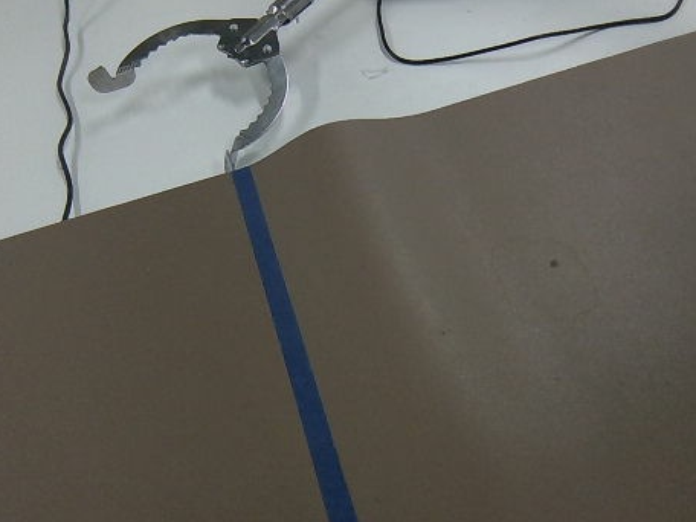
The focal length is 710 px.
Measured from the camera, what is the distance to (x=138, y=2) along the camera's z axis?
0.677m

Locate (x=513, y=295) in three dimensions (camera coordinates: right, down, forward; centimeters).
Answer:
(7.2, 1.5, 30.5)

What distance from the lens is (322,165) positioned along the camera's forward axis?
365mm

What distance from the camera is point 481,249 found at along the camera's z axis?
1.058 feet

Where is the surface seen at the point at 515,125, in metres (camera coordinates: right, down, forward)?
(0.086, -0.070, 0.368)

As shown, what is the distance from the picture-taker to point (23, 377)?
0.315 m

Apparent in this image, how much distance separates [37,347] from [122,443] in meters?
0.069

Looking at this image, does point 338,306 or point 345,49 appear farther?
point 345,49

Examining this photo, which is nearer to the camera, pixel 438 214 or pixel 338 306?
pixel 338 306

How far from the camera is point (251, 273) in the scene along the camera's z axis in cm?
33.2

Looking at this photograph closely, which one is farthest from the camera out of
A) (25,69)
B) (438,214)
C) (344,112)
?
(25,69)

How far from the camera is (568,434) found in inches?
10.36

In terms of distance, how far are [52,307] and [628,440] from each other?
0.259m

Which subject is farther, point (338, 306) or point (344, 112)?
point (344, 112)

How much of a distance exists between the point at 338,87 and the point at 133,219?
0.836 feet

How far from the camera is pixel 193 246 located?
0.348m

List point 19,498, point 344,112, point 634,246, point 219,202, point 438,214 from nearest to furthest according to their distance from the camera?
1. point 19,498
2. point 634,246
3. point 438,214
4. point 219,202
5. point 344,112

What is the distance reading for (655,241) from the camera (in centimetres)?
31.2

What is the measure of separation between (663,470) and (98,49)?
0.575m

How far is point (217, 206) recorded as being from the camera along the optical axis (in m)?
0.361

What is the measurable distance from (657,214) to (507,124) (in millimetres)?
90

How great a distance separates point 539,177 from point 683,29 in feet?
1.020

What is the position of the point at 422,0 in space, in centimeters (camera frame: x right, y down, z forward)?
(6.4, -22.3, 62.2)
